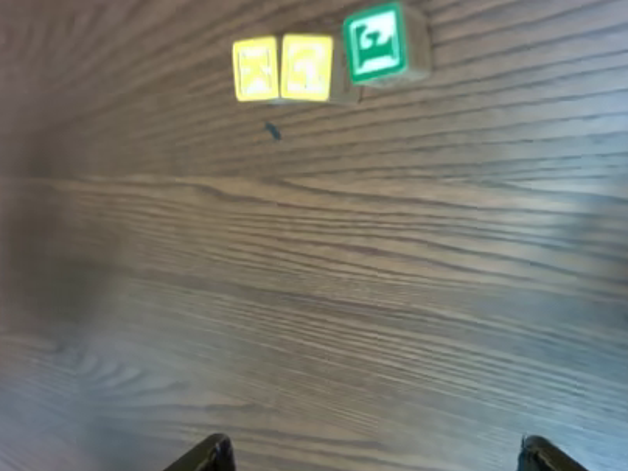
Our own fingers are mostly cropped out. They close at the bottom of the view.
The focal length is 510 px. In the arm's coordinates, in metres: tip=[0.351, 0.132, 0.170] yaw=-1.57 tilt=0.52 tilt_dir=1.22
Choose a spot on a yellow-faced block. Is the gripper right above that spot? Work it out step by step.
Yellow-faced block: at (255, 52)
Spot straight below the gripper: (547, 270)
Offset right in the image: about -0.152 m
Offset up in the image: about 0.105 m
Image right, in the arm's axes = (cos(yaw), sin(yaw)) = (cos(-1.57), sin(-1.57)) = (0.001, -1.000)
Image up, in the arm's axes = (-sin(yaw), cos(yaw)) = (1.000, 0.001)
Move = offset right * image right + offset up * image up = -0.152 * (0.001, -1.000) + 0.105 * (1.000, 0.001) = (0.105, 0.152) m
Target = tip + move = (0.351, 0.132) + (0.105, 0.152) = (0.456, 0.284) m
Distance to move = sqrt(0.105^2 + 0.152^2) = 0.185 m
Lined up (within 0.02 m)? 0.185 >= 0.02, so no
